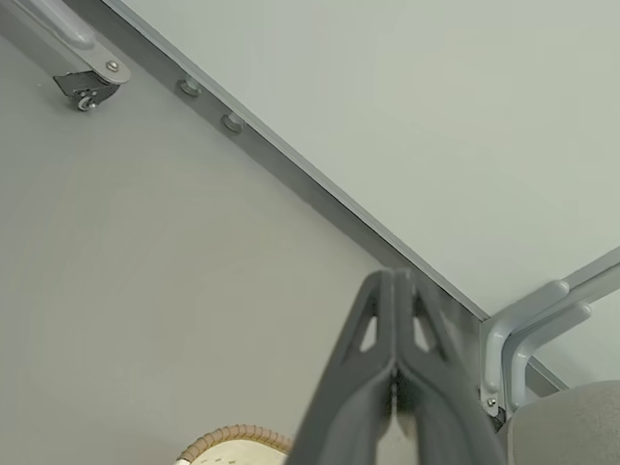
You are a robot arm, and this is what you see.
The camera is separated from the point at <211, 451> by forty-two centimetres.
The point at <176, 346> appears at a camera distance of sixty-one centimetres.
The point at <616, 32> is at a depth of sixty-one centimetres.
